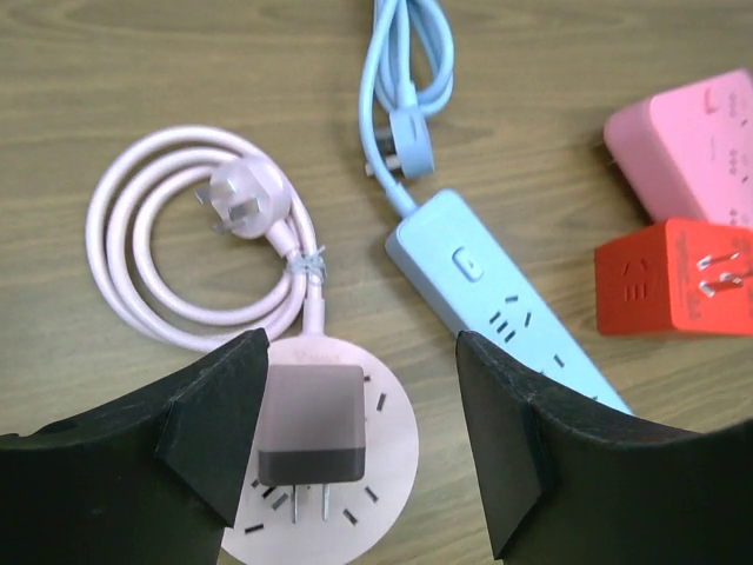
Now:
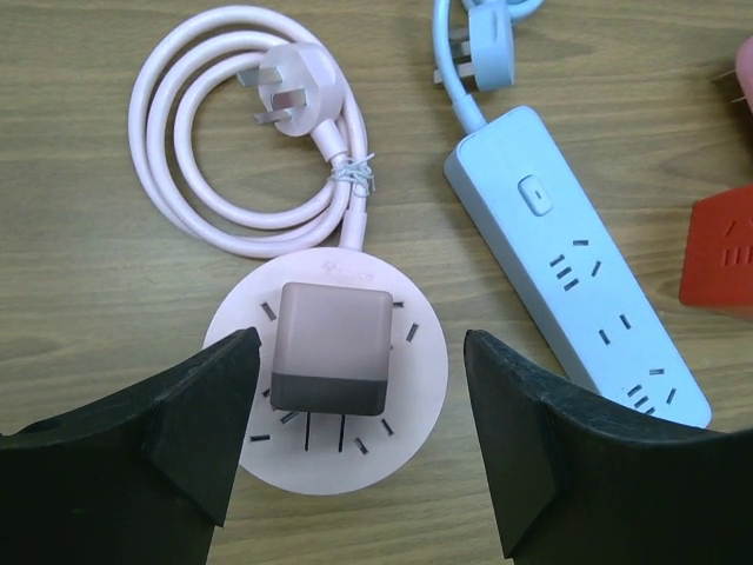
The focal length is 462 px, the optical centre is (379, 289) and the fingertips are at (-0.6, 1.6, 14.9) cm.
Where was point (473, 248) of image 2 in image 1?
[420, 315]
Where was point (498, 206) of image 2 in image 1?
[439, 278]
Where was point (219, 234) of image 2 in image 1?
[186, 336]
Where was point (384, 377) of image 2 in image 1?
[362, 444]
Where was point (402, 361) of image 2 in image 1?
[376, 430]
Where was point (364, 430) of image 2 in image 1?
[350, 501]
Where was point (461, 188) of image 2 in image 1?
[404, 266]
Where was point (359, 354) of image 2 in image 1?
[337, 425]
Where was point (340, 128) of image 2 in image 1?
[290, 226]
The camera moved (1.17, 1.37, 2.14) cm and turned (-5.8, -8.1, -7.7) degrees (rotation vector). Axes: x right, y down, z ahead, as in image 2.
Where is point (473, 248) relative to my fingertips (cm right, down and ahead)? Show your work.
Same point in image 1: (420, 315)
Lens distortion: small
With the camera's turn undone = (420, 315) rotated by (5.8, 8.1, 7.7) degrees = (486, 278)
Shift in y = 278 - 248 = 30 px
Pixels from centre = 278 - 289 = -11 px
Depth = (focal length · move down - pixels from centre · move ahead) / shift = (462 · 1.37 - (-11) · 2.14) / 30 = (632.94 - (-23.54)) / 30 = 656.48 / 30 = 21.9 cm
Right of the camera = (x - centre x) · depth / focal length = (473 - 379) · 21.9 / 462 = 4.5 cm
Down from the camera = (y - centre y) · depth / focal length = (248 - 289) · 21.9 / 462 = -1.9 cm
From the fingertips = (right, down, depth) - fingertips = (4.5, -1.9, 21.9) - (-0.6, 1.6, 14.9) = (5.1, -3.5, 7.0) cm
If I closed now, would that point be between the fingertips? no
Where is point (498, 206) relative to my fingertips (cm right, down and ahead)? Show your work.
Same point in image 1: (439, 278)
Lens distortion: small
With the camera's turn undone = (439, 278) rotated by (5.8, 8.1, 7.7) degrees = (512, 243)
Shift in y = 243 - 206 = 37 px
Pixels from centre = 243 - 289 = -46 px
Depth = (focal length · move down - pixels from centre · move ahead) / shift = (462 · 1.37 - (-46) · 2.14) / 37 = (632.94 - (-98.44)) / 37 = 731.38 / 37 = 19.8 cm
Right of the camera = (x - centre x) · depth / focal length = (498 - 379) · 19.8 / 462 = 5.1 cm
Down from the camera = (y - centre y) · depth / focal length = (206 - 289) · 19.8 / 462 = -3.6 cm
From the fingertips = (right, down, depth) - fingertips = (5.1, -3.6, 19.8) - (-0.6, 1.6, 14.9) = (5.7, -5.2, 4.9) cm
If I closed now, would that point be between the fingertips? no
